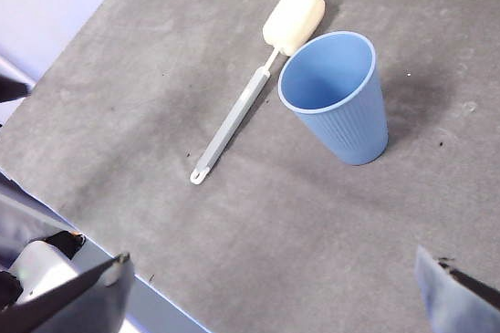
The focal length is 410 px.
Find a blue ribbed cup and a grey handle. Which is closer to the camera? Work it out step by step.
Blue ribbed cup: at (329, 86), depth ~ 38.8 cm
Grey handle: at (215, 147), depth ~ 49.4 cm
Comparison: 38.8 < 49.4
Answer: blue ribbed cup
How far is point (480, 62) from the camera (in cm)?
39.7
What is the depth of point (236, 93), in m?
0.534
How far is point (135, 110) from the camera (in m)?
0.615
